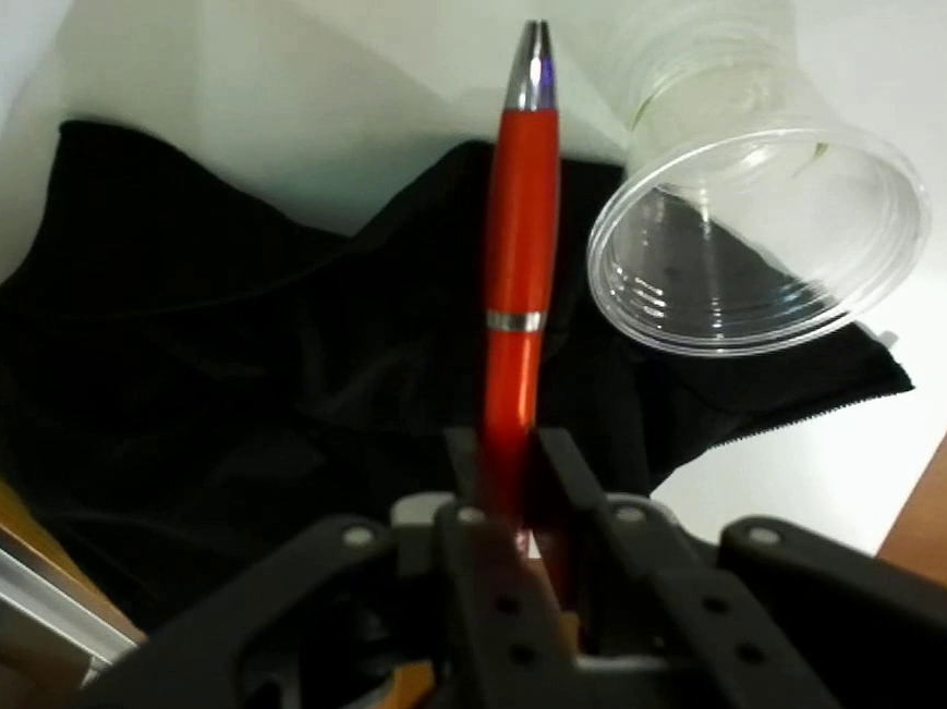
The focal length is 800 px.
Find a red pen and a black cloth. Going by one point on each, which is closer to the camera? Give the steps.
Red pen: at (521, 216), depth ≈ 14.9 cm
Black cloth: at (221, 384), depth ≈ 38.1 cm
Compare the depths: 14.9 < 38.1
Answer: red pen
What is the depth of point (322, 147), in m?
0.338
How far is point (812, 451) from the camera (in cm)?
46.9
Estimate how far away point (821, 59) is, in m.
0.277
